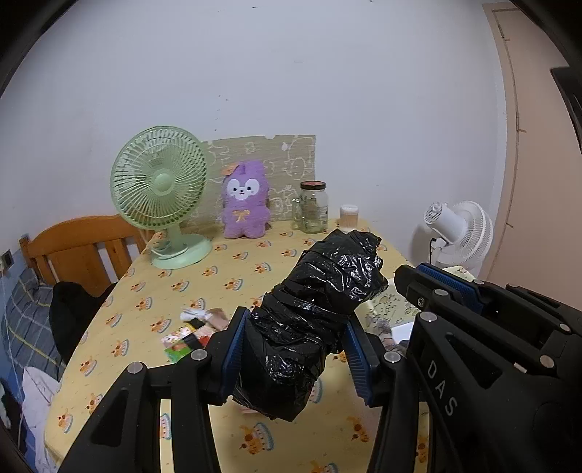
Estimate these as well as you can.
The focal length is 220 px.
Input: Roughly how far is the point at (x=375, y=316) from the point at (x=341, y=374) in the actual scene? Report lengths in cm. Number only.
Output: 10.5
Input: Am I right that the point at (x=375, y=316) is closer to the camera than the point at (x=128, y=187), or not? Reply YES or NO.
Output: YES
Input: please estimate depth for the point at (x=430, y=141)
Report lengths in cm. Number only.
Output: 66.9
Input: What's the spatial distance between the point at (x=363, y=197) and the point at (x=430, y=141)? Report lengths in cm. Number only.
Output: 37.6
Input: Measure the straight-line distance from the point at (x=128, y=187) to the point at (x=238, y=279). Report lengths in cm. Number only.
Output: 29.8
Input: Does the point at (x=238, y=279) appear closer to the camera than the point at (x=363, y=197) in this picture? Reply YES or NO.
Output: YES
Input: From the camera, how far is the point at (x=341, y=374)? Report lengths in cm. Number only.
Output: 25.4
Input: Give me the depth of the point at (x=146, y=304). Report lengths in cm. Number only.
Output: 36.5
